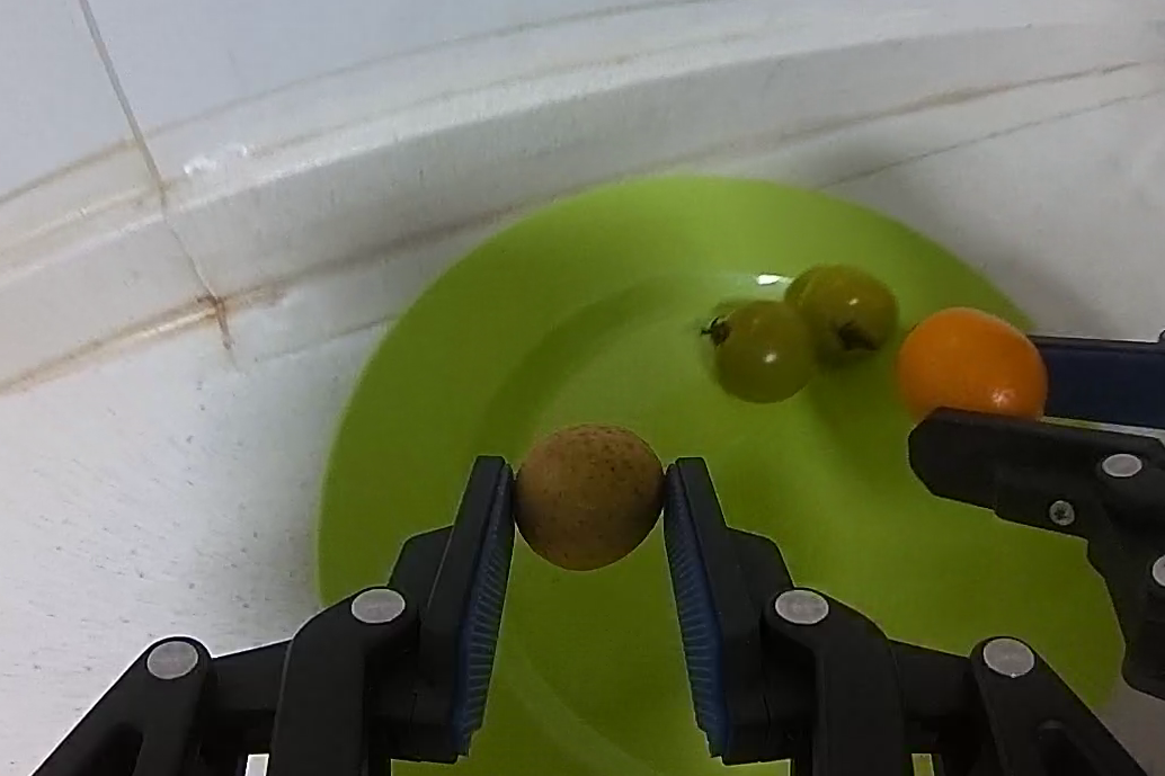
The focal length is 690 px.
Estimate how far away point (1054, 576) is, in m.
0.145
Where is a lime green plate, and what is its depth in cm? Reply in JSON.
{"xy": [485, 755], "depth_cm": 12.0}
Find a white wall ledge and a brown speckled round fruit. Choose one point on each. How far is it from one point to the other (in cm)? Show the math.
White wall ledge: pixel (597, 101), depth ≈ 21.7 cm
Brown speckled round fruit: pixel (588, 496), depth ≈ 10.2 cm
Difference in the image plane ≈ 9.4 cm
Depth difference = 21.7 - 10.2 = 11.5 cm
Distance = √(difference in the image plane² + depth difference²) = √(9.4² + 11.5²) = 14.9 cm
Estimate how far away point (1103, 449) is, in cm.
8.5
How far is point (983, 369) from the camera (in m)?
0.120
